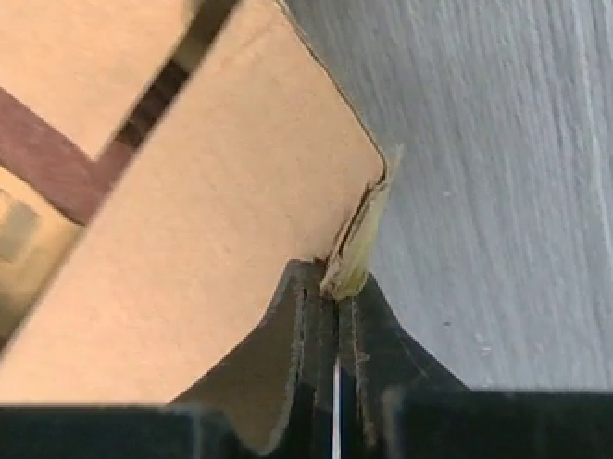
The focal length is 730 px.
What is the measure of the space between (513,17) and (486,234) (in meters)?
0.08

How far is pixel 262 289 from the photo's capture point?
18.0 cm

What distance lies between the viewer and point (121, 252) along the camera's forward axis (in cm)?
19.4

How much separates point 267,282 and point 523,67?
0.11m

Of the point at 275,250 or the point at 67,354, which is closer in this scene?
the point at 275,250

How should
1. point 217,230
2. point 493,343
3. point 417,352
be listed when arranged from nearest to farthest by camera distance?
point 417,352
point 217,230
point 493,343

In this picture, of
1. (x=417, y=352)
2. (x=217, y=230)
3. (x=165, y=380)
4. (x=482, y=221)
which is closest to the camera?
(x=417, y=352)

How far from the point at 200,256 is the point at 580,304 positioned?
15.6 cm

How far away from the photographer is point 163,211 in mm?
180

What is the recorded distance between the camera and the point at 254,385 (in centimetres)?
8.4

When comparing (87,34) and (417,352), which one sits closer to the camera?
(417,352)

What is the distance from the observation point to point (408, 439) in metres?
0.04

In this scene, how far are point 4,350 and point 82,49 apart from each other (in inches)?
4.72

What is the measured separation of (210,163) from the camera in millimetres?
166

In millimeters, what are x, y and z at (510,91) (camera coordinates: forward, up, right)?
(233, 45, 67)

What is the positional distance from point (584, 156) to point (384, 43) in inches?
3.02

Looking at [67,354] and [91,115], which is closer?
[91,115]

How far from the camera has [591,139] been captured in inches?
9.14

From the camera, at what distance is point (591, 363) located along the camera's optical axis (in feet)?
0.92

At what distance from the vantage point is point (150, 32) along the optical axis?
0.16 meters

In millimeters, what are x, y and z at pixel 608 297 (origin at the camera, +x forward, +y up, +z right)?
(263, -25, 111)

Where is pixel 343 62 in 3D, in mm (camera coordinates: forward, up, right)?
(247, 57, 13)

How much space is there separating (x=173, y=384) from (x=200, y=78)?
99mm
